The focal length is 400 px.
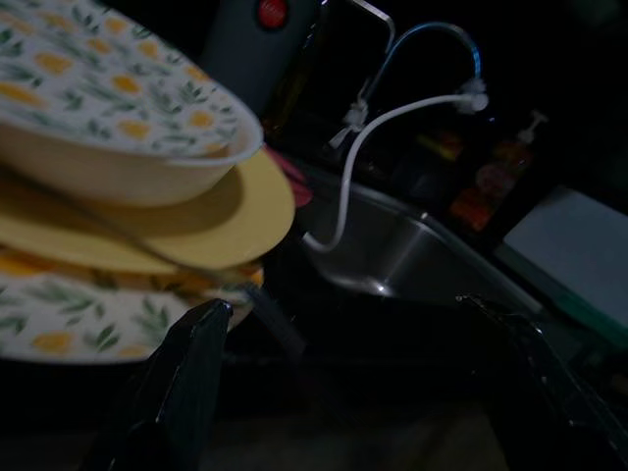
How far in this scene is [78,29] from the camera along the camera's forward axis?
252mm

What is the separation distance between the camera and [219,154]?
207mm

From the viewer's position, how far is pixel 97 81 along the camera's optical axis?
8.17 inches

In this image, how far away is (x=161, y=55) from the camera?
268 millimetres

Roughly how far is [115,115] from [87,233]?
58 mm

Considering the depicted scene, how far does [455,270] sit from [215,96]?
61.2 centimetres

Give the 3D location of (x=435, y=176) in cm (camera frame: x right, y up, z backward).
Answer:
(25.1, 12.8, -82.5)

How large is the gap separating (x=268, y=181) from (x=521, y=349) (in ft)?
0.731

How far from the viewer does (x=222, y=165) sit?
197 mm

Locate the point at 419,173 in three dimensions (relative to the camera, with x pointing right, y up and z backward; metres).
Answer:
(0.218, 0.133, -0.822)

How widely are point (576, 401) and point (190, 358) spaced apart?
7.0 centimetres

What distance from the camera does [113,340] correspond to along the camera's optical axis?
143 mm

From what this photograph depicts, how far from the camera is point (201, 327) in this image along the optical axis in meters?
0.087

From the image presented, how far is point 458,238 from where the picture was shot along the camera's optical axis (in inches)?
30.39

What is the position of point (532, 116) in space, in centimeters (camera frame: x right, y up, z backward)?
(44.1, 24.6, -79.5)

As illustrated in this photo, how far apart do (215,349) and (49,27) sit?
0.795 ft

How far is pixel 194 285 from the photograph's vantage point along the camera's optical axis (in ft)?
0.619

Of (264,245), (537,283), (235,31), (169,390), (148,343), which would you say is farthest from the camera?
(537,283)

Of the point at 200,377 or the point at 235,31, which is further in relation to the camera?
the point at 235,31

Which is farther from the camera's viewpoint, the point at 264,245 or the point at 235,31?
the point at 235,31

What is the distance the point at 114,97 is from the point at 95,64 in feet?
0.139

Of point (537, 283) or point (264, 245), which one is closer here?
point (264, 245)

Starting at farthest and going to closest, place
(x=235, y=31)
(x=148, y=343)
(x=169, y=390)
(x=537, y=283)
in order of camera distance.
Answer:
(x=537, y=283) → (x=235, y=31) → (x=148, y=343) → (x=169, y=390)
